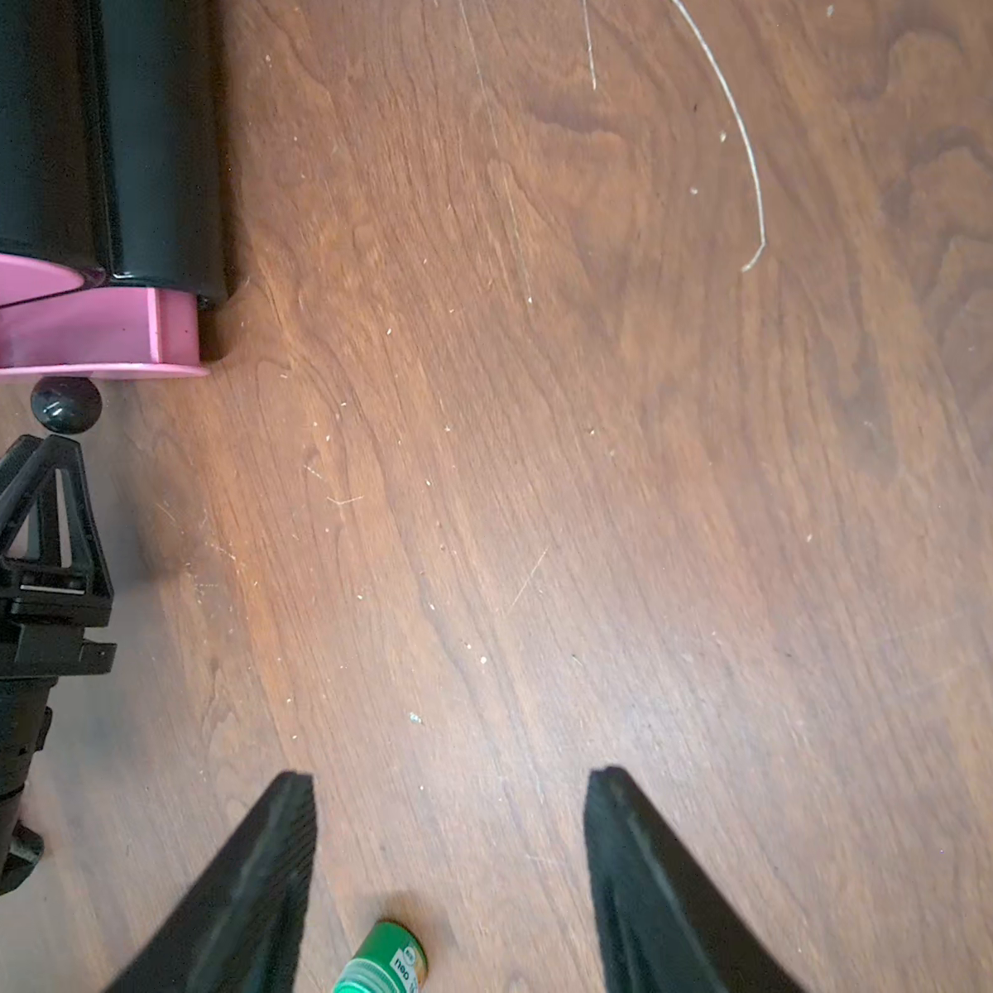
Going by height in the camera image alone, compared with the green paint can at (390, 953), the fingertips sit higher.
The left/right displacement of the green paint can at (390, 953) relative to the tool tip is 33 millimeters left.
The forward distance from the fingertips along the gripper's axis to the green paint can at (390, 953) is 76 millimeters.
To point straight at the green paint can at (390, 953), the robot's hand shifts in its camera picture down.
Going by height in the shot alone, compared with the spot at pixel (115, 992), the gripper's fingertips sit higher.
